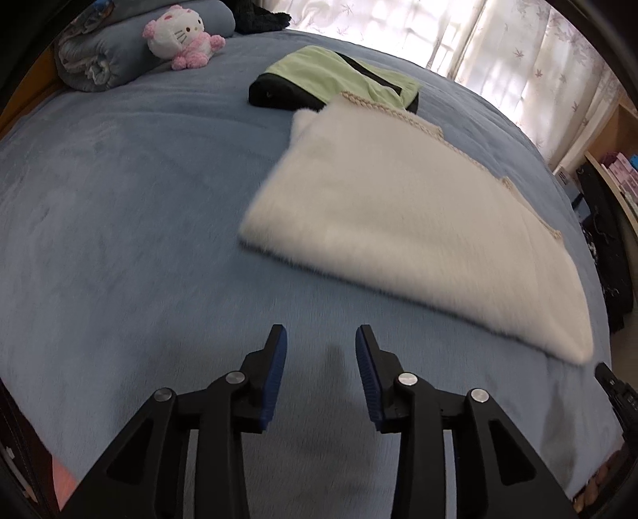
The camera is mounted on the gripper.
Query: How far does the blue bed cover at (119, 223) lie from the point of view of this shot?
Result: Maybe 166 millimeters.
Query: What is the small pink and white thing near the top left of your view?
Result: A Hello Kitty plush toy
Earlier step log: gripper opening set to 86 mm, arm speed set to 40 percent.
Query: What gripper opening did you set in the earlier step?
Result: 86 mm
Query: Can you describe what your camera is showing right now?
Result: A black two-fingered gripper is over a bed with a blue-grey cover, where a fluffy white item and a green and black cloth are lying, with a plush toy and curtains behind.
Query: Tell me the distance from the camera to the fluffy white garment at (403, 227).
Result: The depth is 208 millimeters.
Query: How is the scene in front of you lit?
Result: Daylight comes through the curtains at the back, leaving the room softly lit.
Query: Tell me the distance from the viewpoint to the spot at pixel (385, 394).
Result: Around 73 millimeters.
